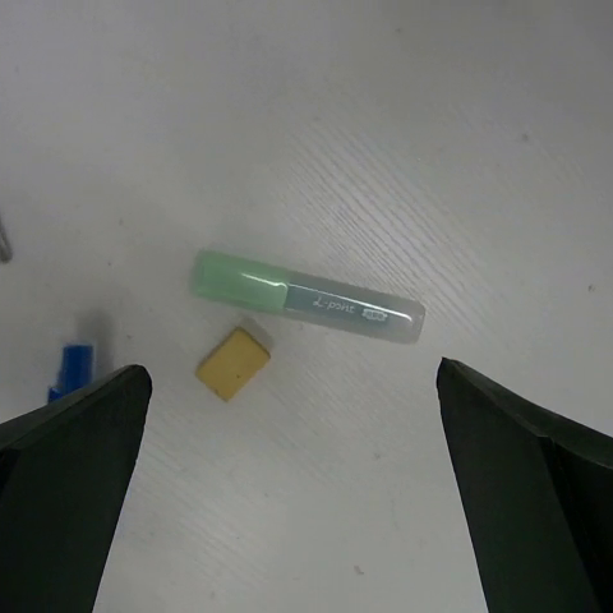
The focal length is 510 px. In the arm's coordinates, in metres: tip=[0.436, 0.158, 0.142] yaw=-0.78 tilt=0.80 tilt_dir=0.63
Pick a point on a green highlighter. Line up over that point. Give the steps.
Green highlighter: pixel (305, 296)
Where the gripper would land: (265, 328)
Error right in the image ≈ 0.019 m
Error up in the image ≈ 0.016 m
Image right, in the arm's axes = (cos(yaw), sin(yaw)) = (cos(-0.78), sin(-0.78)) = (0.711, -0.703)
Image up, in the arm's axes = (-sin(yaw), cos(yaw)) = (0.703, 0.711)
Move = error right × image right + error up × image up = 0.019 × (0.711, -0.703) + 0.016 × (0.703, 0.711) = (0.025, -0.002) m
Goal = tip + move = (0.436, 0.158) + (0.025, -0.002) = (0.461, 0.156) m
Length of the move = √(0.025² + (-0.002)²) = 0.025 m
Lined up to begin with (within 0.02 m)? 0.025 ≥ 0.02, so no
